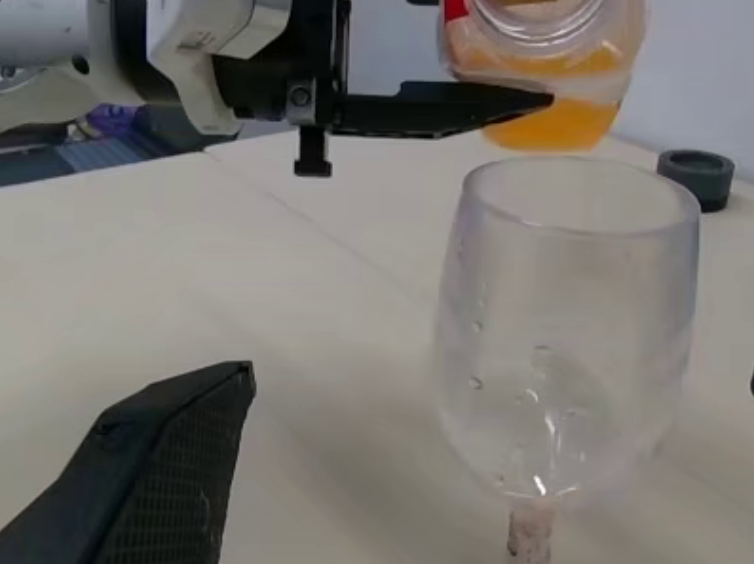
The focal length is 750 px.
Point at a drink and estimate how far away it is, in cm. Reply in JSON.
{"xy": [563, 114], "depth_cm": 23.8}
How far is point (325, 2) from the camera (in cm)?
22.0
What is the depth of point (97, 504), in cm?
6.4
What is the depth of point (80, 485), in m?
0.067
